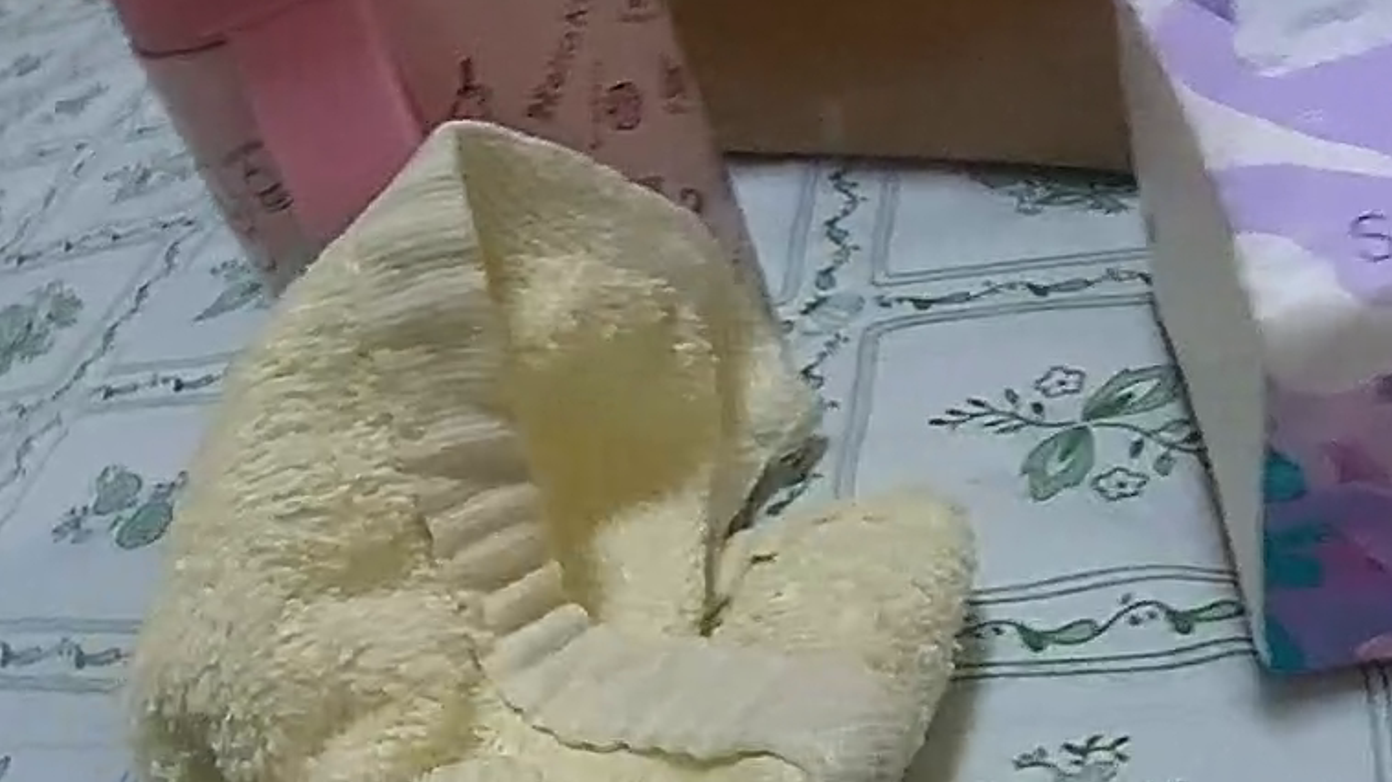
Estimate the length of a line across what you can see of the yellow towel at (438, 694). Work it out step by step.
Physical size ≈ 7.6 cm
Edges: (138, 653), (909, 759)
Apparent size = √((909 − 138)² + (759 − 653)²) = 778 px
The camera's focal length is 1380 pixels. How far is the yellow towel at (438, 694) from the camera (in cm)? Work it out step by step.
Depth = focal length × physical size ÷ apparent size = 1380 × 7.6 ÷ 778 = 13.5 cm
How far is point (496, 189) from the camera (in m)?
0.149
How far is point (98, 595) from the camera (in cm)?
27.5
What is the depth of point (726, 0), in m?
0.279
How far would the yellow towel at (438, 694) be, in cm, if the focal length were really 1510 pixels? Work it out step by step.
Depth = focal length × physical size ÷ apparent size = 1510 × 7.6 ÷ 778 = 14.8 cm
